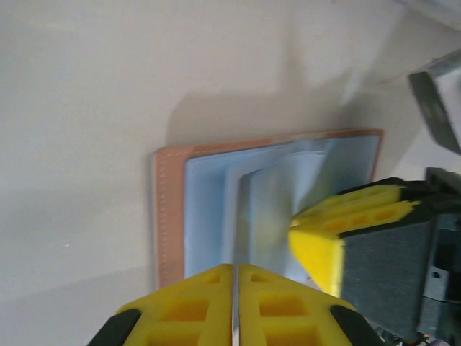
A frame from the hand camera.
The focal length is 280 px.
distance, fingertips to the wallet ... 48mm.
